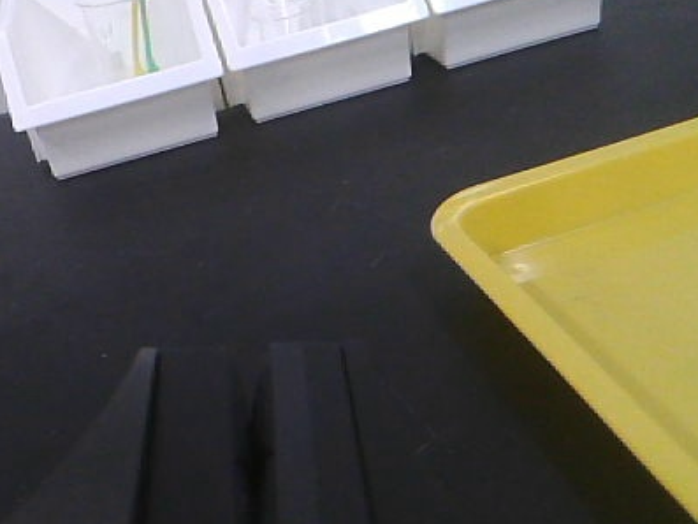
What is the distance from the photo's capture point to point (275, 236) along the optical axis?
1.665 feet

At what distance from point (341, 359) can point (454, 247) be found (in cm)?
29.8

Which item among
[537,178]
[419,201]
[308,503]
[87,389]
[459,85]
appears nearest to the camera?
[308,503]

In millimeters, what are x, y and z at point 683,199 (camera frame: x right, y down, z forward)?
(168, -33, 468)

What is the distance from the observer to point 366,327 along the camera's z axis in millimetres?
418

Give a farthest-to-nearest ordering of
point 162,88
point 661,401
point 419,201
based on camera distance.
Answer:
point 162,88 → point 419,201 → point 661,401

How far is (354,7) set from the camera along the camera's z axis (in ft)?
2.398

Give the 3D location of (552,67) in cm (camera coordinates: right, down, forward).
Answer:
(14.9, -14.4, 65.5)

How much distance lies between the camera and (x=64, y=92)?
71.8 cm

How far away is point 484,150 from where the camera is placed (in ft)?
1.835

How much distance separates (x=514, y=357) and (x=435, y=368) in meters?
0.033

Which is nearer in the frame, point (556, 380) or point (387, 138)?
point (556, 380)

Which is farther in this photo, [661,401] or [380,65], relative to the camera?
[380,65]

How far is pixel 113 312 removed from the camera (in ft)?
1.524

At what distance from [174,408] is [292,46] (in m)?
0.539

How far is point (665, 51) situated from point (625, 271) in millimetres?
283

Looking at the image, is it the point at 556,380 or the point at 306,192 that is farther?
the point at 306,192

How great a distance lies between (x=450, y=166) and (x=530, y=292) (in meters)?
0.147

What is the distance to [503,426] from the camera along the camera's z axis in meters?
0.351

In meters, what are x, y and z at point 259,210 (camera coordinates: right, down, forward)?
(-0.056, -0.032, 0.539)

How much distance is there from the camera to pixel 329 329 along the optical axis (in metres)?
0.421

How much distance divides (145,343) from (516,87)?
342mm

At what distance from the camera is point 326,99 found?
664 millimetres
